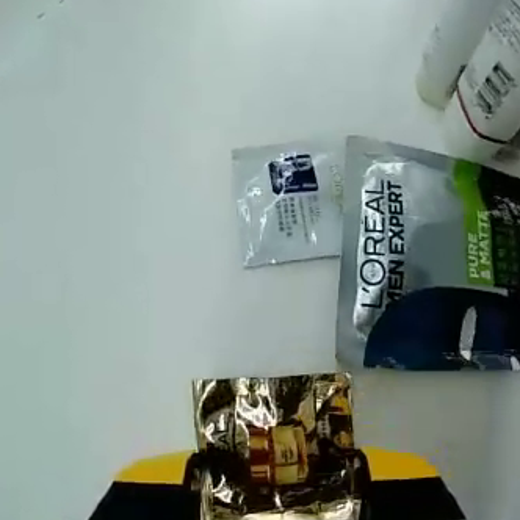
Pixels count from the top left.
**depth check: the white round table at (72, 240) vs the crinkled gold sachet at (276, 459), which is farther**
the white round table

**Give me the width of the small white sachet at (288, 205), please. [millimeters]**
about 51 mm

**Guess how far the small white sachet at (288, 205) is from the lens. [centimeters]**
about 15.2 cm

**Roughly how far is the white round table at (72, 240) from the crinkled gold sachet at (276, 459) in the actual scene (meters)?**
about 0.147 m

